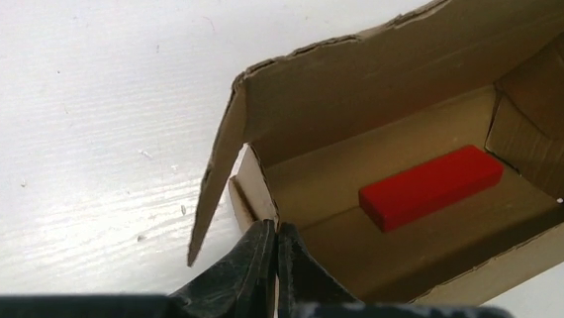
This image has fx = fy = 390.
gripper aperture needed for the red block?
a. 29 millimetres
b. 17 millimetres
a
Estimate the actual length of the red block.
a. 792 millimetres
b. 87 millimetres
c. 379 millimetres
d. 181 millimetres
b
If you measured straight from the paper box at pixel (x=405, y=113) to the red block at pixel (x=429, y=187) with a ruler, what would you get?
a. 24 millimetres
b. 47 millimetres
b
